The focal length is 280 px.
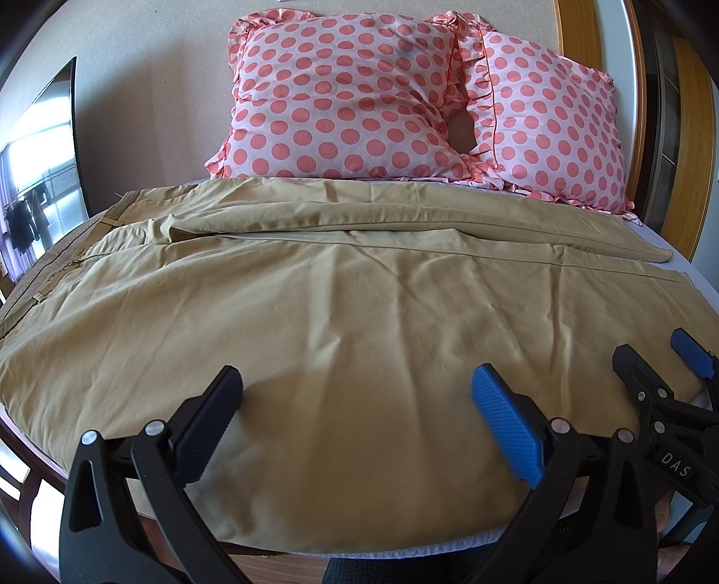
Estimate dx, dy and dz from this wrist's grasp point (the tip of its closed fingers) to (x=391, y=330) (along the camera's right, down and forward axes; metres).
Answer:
(0.017, -0.016, 0.010)

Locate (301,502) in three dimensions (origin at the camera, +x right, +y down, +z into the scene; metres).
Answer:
(-0.020, 0.071, 0.073)

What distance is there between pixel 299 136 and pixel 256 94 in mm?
137

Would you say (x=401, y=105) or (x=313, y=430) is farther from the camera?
(x=401, y=105)

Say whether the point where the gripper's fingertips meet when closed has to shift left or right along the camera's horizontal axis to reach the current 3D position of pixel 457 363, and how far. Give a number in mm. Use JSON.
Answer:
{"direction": "right", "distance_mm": 47}

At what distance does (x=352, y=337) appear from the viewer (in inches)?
5.36

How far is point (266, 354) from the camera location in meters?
0.13

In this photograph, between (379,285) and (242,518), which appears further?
(379,285)

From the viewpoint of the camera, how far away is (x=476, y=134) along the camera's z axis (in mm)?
452

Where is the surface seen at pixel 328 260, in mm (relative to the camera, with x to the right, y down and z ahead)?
(-21, -24, 192)

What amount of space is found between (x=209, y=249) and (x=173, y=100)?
59.4 centimetres

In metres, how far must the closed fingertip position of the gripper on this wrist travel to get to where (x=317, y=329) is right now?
0.03

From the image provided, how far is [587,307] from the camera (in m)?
0.15

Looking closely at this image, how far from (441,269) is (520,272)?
65 mm

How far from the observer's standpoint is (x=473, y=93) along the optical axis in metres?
0.41

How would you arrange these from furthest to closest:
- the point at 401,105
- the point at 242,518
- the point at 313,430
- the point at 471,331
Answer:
the point at 401,105
the point at 471,331
the point at 313,430
the point at 242,518

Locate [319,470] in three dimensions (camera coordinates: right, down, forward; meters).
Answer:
(-0.014, 0.063, 0.083)

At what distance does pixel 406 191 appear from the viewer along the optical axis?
31.5 centimetres

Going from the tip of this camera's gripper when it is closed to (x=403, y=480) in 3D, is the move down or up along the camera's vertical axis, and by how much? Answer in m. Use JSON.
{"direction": "down", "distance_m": 0.030}

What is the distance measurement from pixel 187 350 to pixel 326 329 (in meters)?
0.08

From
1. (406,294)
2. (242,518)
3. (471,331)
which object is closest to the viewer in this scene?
(242,518)

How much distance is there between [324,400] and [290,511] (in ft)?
0.16

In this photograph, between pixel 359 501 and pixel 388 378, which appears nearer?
pixel 359 501

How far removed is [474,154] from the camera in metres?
0.45

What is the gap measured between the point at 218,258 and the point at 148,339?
0.268ft

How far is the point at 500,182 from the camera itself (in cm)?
39.3

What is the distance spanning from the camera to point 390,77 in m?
0.37
